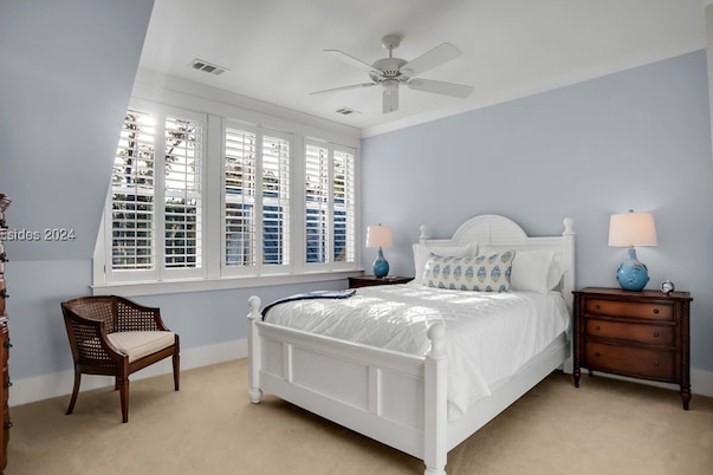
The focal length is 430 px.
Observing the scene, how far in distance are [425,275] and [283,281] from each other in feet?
5.48

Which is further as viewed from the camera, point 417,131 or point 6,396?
point 417,131

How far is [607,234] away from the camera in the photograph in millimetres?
3758

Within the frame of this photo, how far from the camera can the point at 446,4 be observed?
9.10ft

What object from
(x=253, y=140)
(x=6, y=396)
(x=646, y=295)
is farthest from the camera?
(x=253, y=140)

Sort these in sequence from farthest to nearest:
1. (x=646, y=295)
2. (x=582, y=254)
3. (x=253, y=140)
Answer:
(x=253, y=140) → (x=582, y=254) → (x=646, y=295)

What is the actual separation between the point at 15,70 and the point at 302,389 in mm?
2508

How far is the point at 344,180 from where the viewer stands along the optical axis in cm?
570

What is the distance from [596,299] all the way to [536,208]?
1119 millimetres

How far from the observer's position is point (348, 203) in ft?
18.8

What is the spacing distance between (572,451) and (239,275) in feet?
10.9

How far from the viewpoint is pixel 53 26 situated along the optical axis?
2.27 meters

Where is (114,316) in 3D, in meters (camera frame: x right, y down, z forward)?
(-2.00, 0.65, 3.57)

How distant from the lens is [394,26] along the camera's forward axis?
3.04 metres

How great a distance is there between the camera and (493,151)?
14.8ft

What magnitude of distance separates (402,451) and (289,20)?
287cm

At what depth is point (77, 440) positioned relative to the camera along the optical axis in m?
2.65

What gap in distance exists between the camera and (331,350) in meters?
2.66

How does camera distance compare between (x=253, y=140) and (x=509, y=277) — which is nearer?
(x=509, y=277)

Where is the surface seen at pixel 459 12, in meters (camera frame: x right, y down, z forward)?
(0.69, -1.51, 2.87)

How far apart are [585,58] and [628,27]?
1.68ft

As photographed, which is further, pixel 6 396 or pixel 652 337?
pixel 652 337

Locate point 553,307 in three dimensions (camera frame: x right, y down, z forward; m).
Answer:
(1.60, 0.57, 3.45)
